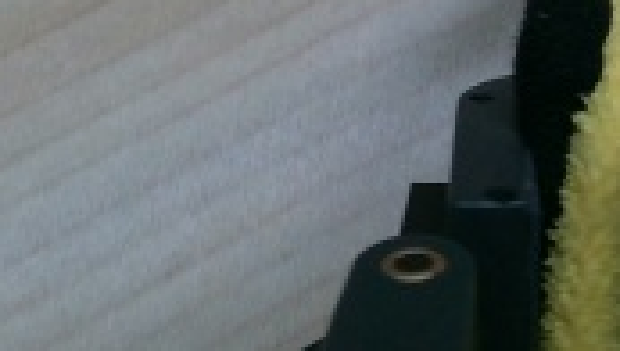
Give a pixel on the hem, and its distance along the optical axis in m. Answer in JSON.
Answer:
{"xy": [589, 191], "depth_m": 0.082}

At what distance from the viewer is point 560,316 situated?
0.261 feet

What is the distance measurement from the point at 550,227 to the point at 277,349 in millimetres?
43

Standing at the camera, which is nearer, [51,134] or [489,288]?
[489,288]

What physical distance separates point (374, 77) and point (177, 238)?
1.43 inches

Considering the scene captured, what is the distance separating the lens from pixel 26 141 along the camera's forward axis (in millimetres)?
123

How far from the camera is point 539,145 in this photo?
85 mm

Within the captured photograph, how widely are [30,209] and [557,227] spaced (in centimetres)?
7.5

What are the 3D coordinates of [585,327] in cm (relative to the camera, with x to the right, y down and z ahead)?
(2.9, 1.6, 7.9)

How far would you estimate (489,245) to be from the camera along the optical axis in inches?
2.96

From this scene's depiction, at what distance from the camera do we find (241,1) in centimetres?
12.7

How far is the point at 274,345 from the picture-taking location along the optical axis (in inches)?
4.30

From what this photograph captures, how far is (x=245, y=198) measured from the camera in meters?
0.116

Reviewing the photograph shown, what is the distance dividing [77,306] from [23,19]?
0.046m

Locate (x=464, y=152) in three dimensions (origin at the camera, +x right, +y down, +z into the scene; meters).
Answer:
(0.017, -0.002, 0.083)

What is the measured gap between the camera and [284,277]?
11.2cm

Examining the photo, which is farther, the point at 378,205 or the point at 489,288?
the point at 378,205
